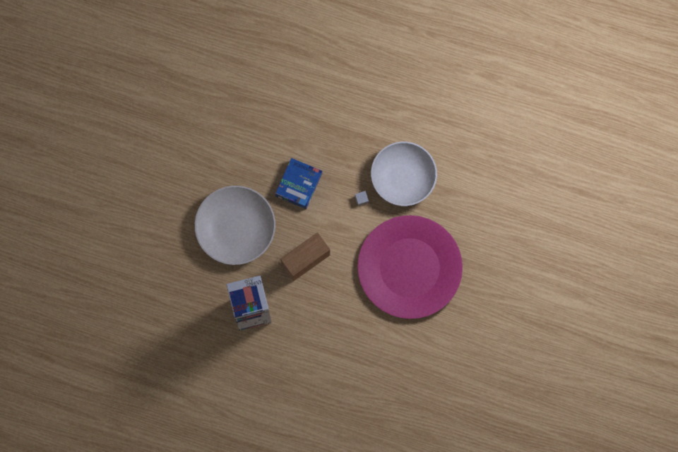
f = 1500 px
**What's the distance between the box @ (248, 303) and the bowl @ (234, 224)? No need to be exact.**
0.3 meters.

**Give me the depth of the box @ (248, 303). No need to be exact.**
2.9 meters.

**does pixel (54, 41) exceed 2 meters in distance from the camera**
Yes.

